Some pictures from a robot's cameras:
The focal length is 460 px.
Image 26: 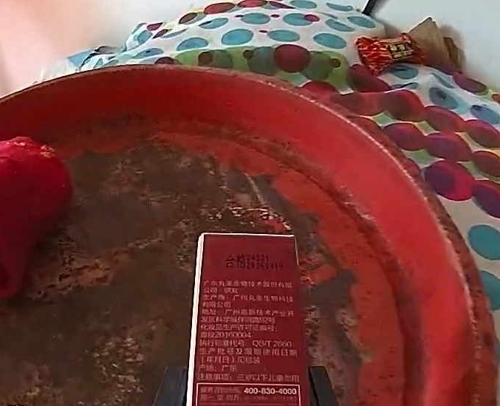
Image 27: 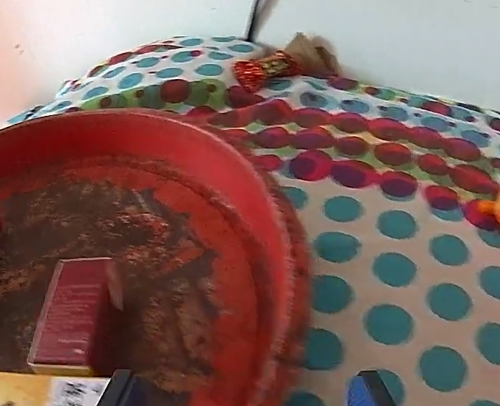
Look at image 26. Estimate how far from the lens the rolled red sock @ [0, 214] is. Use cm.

16.6 cm.

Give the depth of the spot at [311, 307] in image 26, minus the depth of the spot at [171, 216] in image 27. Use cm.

-8.5 cm.

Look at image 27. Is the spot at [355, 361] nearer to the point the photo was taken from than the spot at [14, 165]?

Yep.

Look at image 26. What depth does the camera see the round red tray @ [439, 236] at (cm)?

16.9 cm.

